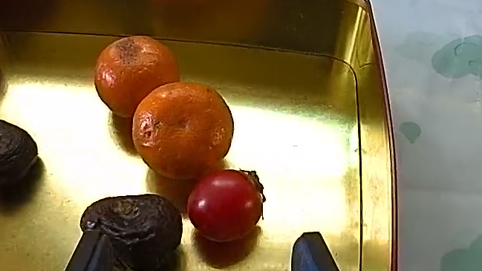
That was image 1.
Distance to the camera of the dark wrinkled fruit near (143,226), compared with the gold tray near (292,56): closer.
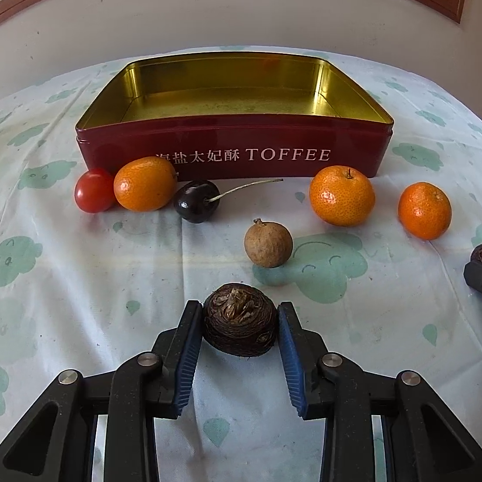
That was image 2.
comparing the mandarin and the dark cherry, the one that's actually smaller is the dark cherry.
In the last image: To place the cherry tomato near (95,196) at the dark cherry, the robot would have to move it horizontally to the right in the image.
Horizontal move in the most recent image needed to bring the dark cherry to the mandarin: right.
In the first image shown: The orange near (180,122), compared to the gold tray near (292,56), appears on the left side in the image.
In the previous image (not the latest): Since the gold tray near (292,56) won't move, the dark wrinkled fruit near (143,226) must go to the right in the image to meet it.
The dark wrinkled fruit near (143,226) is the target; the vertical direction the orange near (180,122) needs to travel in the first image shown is down.
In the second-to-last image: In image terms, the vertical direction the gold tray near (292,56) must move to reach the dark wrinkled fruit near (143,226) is down.
